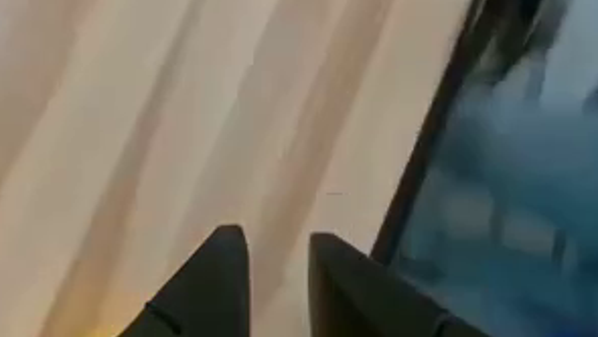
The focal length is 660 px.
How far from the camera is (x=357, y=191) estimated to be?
412 millimetres

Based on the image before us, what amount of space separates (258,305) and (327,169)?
8.9 cm

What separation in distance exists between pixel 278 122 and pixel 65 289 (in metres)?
0.143

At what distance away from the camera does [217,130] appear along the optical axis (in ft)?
1.124

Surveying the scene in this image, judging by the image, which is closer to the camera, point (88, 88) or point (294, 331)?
point (88, 88)

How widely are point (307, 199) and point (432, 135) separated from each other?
10.8 centimetres

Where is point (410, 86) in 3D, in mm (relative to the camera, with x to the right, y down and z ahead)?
(69, -52, 424)

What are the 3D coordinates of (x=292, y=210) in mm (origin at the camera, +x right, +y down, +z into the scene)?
(-5, 24, 384)

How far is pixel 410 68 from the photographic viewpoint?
42.1cm

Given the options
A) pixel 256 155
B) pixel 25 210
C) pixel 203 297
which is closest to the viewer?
pixel 203 297

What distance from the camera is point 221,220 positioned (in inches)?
13.93

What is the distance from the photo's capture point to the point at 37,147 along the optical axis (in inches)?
11.20

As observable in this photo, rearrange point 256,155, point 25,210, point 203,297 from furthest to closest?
point 256,155 → point 25,210 → point 203,297

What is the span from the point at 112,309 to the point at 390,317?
0.895ft

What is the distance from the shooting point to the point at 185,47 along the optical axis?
1.056 ft

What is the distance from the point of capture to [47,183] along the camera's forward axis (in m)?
0.290

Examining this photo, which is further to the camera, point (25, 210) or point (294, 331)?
point (294, 331)

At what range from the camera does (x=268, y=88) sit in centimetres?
35.7

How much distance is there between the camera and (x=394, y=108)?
41.9 cm

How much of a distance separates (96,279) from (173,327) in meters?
0.262

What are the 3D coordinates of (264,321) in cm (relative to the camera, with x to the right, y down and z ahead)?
(-2.1, 8.9, 38.6)

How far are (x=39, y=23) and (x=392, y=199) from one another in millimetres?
248

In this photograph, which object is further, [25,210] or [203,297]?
[25,210]
